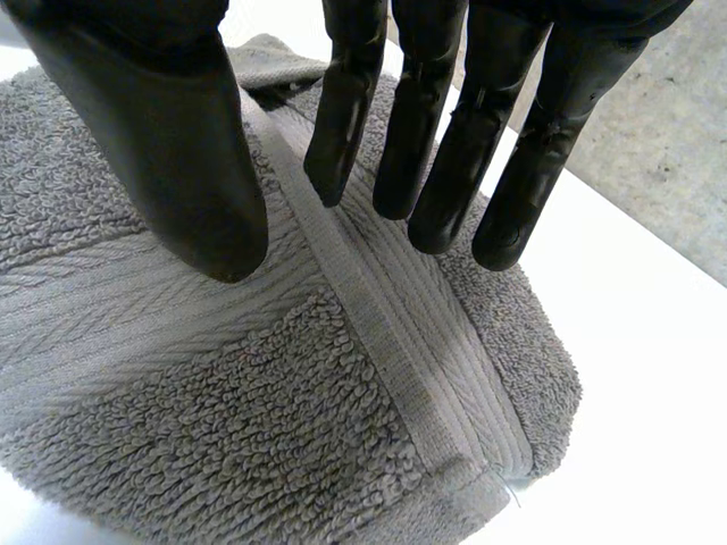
Pixel x=717, y=211 is how far from the camera? Answer: 59.2 cm.
How far does pixel x=666, y=189 lie from the point of view of this shot? Answer: Estimated at 62.1 cm.
What depth does the camera see pixel x=646, y=64 at? Answer: It's about 60.0 cm away.
Give me the depth of pixel x=646, y=118. Answer: It's 61.5 cm away.
Give me the depth of pixel x=726, y=190. Answer: Approximately 58.1 cm.
How far is it from pixel x=726, y=190 over to pixel x=704, y=115? Answer: About 10.2 cm, straight-line.
What depth does the camera see pixel x=704, y=115 at? Answer: I'd say 57.6 cm.
Guess how far pixel x=717, y=186 is from the lens. Answer: I'd estimate 58.6 cm.
